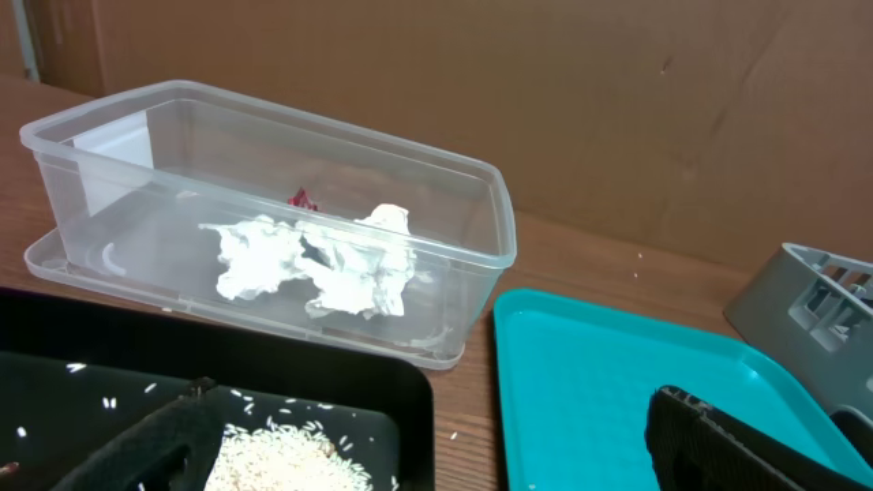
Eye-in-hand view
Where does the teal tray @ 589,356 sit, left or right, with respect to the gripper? Right, no doubt.
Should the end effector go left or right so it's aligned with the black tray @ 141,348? Hmm, left.
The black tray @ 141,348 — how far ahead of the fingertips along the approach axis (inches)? Close to 5.2 in.
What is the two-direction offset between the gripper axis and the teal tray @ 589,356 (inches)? The sideways and vertical offset from the gripper's axis to the teal tray @ 589,356 is 5.4 in to the right and 7.5 in down.
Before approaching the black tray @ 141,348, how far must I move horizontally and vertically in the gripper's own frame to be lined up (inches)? The gripper should go 6.8 in to the left and 3.7 in down.
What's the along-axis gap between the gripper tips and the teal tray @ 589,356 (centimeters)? That'd be 24.2 cm.
